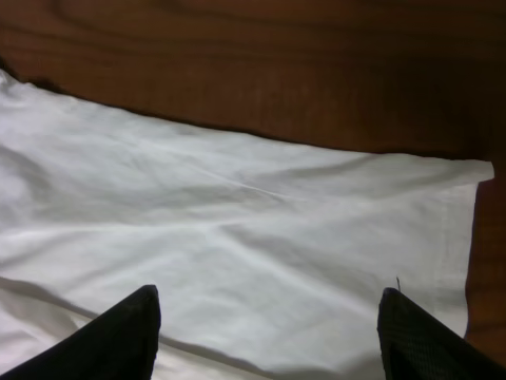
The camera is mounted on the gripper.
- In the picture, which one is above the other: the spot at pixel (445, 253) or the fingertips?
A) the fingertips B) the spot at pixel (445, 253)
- B
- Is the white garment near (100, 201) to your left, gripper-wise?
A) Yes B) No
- A
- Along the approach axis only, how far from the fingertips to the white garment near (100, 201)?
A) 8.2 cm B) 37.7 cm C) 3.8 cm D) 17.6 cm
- D
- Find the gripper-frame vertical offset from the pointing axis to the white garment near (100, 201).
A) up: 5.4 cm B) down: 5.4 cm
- B
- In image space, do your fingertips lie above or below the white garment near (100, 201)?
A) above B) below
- B
